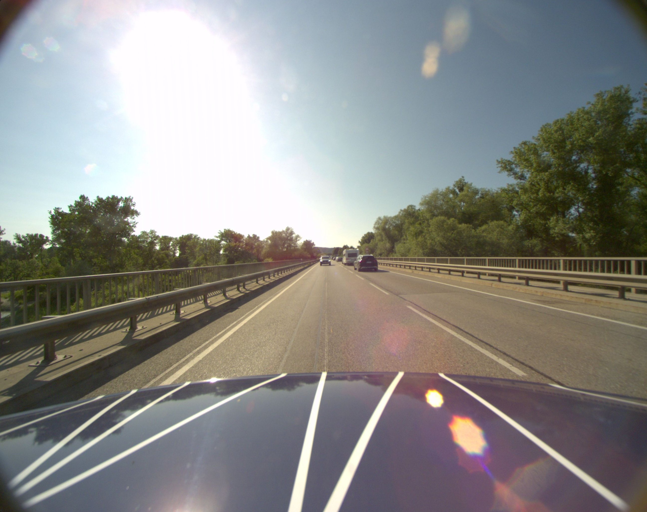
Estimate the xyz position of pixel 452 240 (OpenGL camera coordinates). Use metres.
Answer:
(13.20, 1.90, -23.43)

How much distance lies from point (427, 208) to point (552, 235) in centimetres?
2966

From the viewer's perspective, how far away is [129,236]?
229 feet

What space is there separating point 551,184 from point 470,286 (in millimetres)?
56295

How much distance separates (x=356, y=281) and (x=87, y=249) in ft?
316

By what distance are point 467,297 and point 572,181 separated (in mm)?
49682

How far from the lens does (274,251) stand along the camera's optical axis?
260 feet

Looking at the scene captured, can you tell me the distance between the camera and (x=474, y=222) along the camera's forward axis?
35.3 meters

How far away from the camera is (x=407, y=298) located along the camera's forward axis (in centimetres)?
894

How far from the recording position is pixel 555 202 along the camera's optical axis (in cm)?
4156

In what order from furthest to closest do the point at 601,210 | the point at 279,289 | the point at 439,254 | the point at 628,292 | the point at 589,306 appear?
the point at 601,210, the point at 439,254, the point at 279,289, the point at 589,306, the point at 628,292

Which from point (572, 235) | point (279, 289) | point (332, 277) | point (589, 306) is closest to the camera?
point (589, 306)

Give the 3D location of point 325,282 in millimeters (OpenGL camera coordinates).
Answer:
(30, -1536, -14460)

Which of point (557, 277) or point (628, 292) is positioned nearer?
point (628, 292)

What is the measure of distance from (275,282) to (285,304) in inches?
249

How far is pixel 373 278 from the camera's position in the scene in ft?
55.5

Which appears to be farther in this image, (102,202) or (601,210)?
(102,202)

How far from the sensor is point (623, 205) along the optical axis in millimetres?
43628

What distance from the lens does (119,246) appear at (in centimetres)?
7109

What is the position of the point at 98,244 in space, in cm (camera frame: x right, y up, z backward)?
(-6936, 415, -6966)

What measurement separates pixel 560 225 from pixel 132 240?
365ft

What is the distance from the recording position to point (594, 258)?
1599 inches

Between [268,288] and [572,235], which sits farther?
[572,235]
